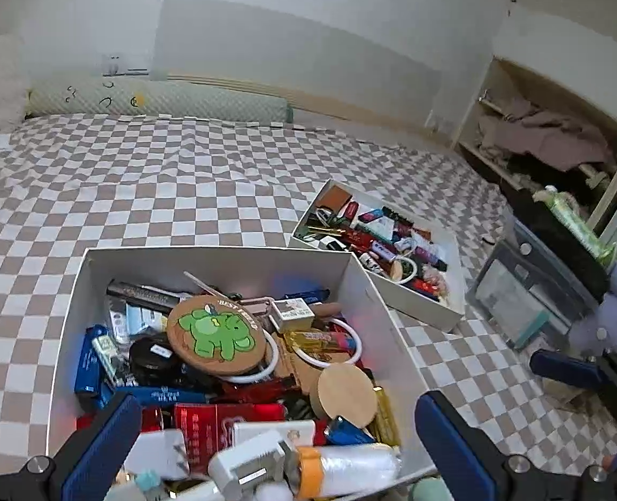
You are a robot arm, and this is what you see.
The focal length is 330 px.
How far off is point 243,119 from whoever took this picture in centimeters? A rough figure will do. Digits only.
Answer: 99
I need to know: is point 306,399 nearer the camera than the large white box at pixel 220,266 is?
Answer: yes
what depth is the orange cap at pixel 310,473 at
I need it in centimeters. A rough figure will do. Digits only.
Answer: 19
